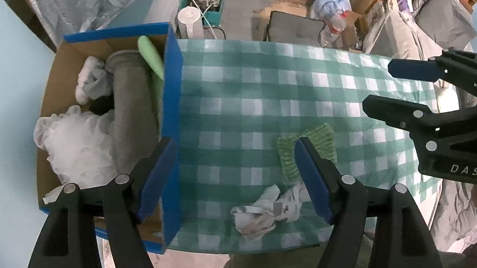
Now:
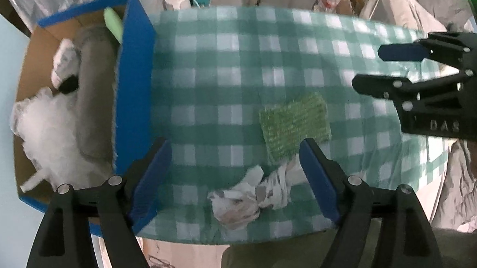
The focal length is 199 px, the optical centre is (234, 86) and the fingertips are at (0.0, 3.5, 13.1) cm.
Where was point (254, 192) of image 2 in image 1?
[272, 207]
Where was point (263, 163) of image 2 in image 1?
[280, 183]
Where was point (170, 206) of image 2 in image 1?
[194, 220]
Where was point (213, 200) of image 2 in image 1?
[236, 215]
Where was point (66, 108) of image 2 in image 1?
[100, 129]
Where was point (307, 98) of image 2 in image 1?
[318, 128]
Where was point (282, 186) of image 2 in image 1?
[296, 202]
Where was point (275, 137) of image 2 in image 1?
[291, 161]
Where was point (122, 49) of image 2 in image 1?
[164, 81]
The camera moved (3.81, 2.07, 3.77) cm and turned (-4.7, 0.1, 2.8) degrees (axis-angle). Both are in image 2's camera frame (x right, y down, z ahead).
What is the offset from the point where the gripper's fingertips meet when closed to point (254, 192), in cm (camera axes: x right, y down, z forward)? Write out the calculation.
Same point in image 1: (272, 207)
Lens distortion: too large to triangulate
Depth by eye ≈ 22.0 cm
Right of the camera ≈ 2.5 cm
Down from the camera ≈ 13.2 cm
Offset = (right, down, depth) - fingertips = (2.5, 13.2, 22.0) - (0.0, 3.5, 13.1) = (2.5, 9.7, 8.9) cm
Between the fingers? no
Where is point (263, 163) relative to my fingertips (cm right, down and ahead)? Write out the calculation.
Same point in image 1: (280, 183)
Lens distortion: too large to triangulate
Depth by eye ≈ 26.4 cm
Right of the camera ≈ 4.2 cm
Down from the camera ≈ 10.9 cm
Offset = (right, down, depth) - fingertips = (4.2, 10.9, 26.4) - (0.0, 3.5, 13.1) = (4.2, 7.4, 13.3) cm
Between the fingers? no
